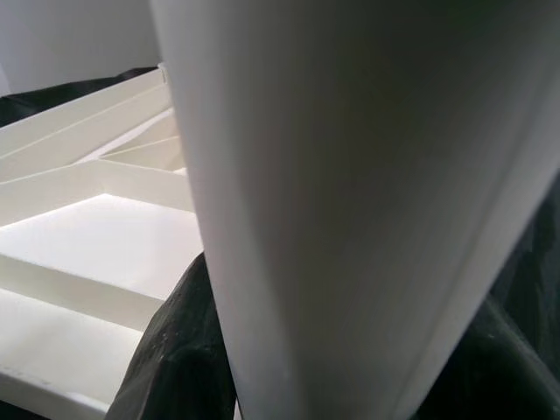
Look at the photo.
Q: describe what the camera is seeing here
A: A smooth, tapered pale grey-white piece fills much of the view, close to the camera. Behind it on the left is a white panel with raised edges, and there is dark, wrinkled material around the lower part. A plain grey surface shows at the top left.
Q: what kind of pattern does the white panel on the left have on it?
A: It has raised straight ribs that meet at angles and split the surface into sections.
Q: Let me know the depth of point (42, 353). Answer in metres.
A: 0.195m, roughly.
Q: Depth of the leg seen at (350, 175) from the viewer (metres)?
A: I'd estimate 0.049m.
Q: How far does point (229, 387) lie from the point of view of this shot (metres)?
A: About 0.063m from the camera.
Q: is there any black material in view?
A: Yes, there is.
